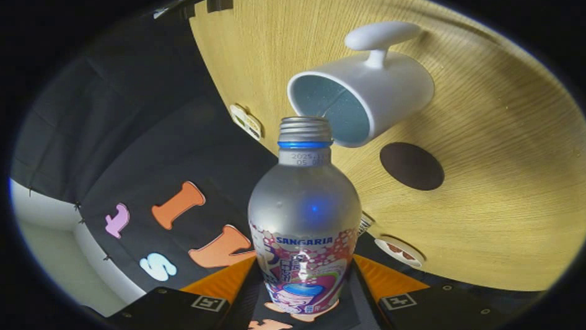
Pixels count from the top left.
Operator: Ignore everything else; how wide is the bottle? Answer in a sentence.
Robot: The width of the bottle is 6.0 cm.
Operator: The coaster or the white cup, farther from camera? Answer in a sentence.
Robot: Out of the coaster and the white cup, the one further from the camera is the coaster.
